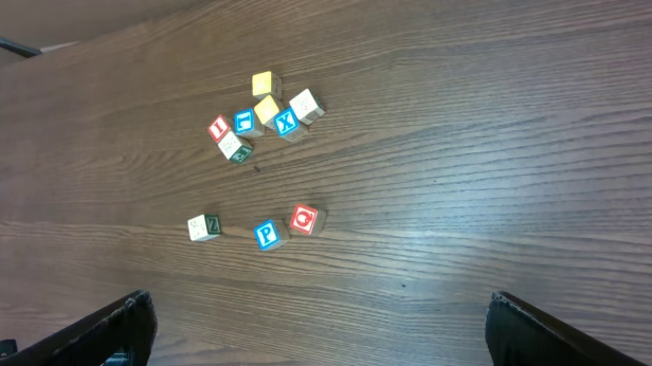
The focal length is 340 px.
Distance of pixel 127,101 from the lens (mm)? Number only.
610
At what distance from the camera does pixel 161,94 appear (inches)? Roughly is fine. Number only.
23
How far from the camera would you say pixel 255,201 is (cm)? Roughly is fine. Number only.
48
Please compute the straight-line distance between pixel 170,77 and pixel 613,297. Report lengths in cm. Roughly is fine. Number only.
65
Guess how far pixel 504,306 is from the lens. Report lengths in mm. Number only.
87
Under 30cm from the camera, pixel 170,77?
No.
